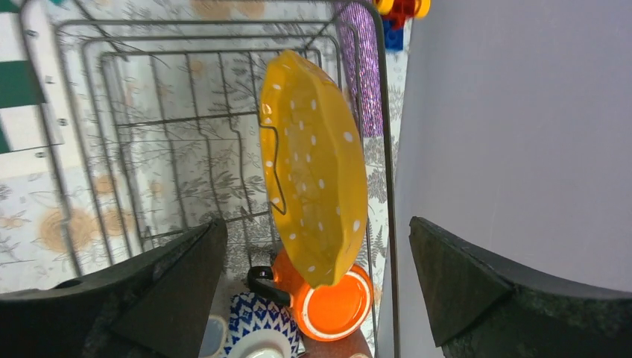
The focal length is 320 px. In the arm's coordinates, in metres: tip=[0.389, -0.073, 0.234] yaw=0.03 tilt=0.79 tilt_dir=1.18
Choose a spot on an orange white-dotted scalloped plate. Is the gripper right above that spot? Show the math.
Orange white-dotted scalloped plate: at (314, 171)
Spot straight below the gripper: (241, 167)
Offset right in the image ≈ 0.024 m
Offset up in the image ≈ 0.014 m
Image right, in the arm's axes = (cos(yaw), sin(yaw)) = (cos(0.03), sin(0.03)) = (1.000, 0.030)
Image up, in the arm's axes = (-sin(yaw), cos(yaw)) = (-0.030, 1.000)
Move = offset right * image right + offset up * image up = 0.024 * (1.000, 0.030) + 0.014 * (-0.030, 1.000) = (0.024, 0.015) m
New position = tip + move = (0.389, -0.073) + (0.024, 0.015) = (0.413, -0.058) m
Length of the move = sqrt(0.024^2 + 0.015^2) = 0.028 m
Lined up (within 0.02 m)? 0.028 >= 0.02, so no
